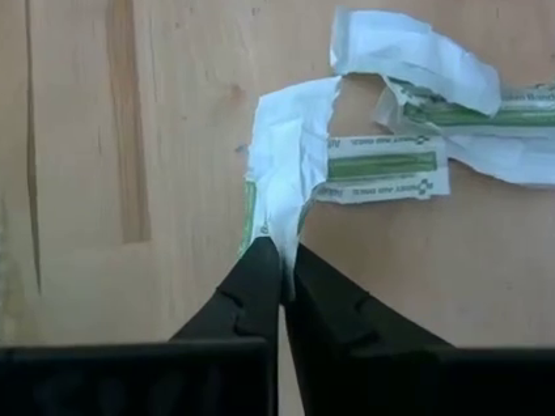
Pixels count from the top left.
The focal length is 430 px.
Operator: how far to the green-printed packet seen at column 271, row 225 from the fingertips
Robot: about 0.9 centimeters
